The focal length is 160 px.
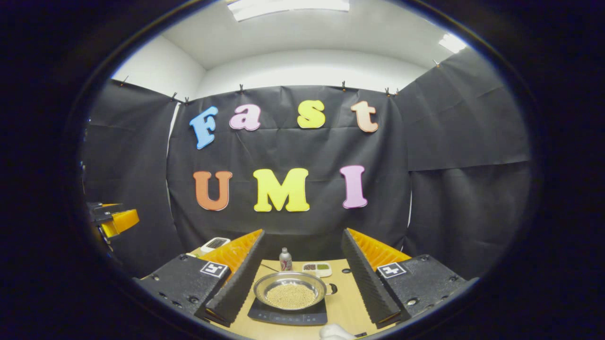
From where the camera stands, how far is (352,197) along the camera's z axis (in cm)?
91.1

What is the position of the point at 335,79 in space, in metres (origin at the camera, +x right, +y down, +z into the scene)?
(0.296, -0.991, 1.120)

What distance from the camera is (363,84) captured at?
1.096 m

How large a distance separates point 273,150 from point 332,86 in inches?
31.37

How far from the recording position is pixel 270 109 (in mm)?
1019

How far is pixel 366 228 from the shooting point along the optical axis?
87.8 cm

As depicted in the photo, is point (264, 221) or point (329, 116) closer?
point (264, 221)

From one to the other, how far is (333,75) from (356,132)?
29.31 inches

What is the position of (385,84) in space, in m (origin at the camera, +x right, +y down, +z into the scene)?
(0.823, -1.022, 1.099)

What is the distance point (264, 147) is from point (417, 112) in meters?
1.149

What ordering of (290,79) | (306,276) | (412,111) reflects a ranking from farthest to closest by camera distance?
1. (290,79)
2. (412,111)
3. (306,276)

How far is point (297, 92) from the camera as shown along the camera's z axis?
1.043m

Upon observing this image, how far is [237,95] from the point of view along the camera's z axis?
1.034 meters

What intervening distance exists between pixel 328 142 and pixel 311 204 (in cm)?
46.8

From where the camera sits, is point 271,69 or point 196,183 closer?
point 196,183

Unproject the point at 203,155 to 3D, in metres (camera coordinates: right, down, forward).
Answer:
(-0.733, -0.147, 0.916)

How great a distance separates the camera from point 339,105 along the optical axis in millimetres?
1038

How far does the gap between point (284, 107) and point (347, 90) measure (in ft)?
1.853

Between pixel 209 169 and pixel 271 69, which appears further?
pixel 271 69

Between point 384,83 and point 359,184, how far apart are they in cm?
122.1

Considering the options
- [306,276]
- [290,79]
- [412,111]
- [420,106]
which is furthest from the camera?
[290,79]

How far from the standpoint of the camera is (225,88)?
1.126m

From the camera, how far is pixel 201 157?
0.911 m
